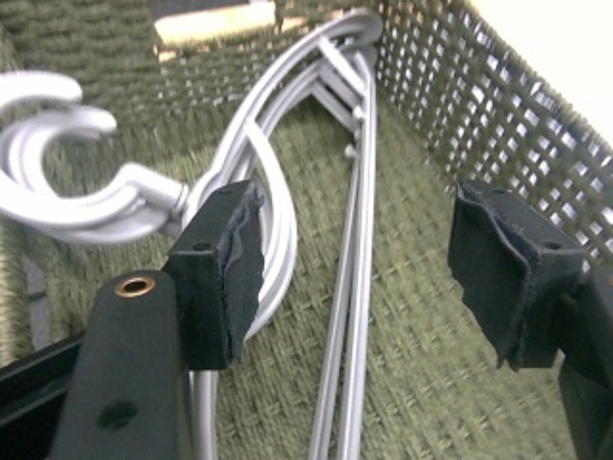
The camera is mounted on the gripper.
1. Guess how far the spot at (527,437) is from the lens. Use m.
0.225
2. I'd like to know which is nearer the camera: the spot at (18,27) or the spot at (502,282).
spot at (502,282)
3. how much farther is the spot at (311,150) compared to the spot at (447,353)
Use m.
0.074
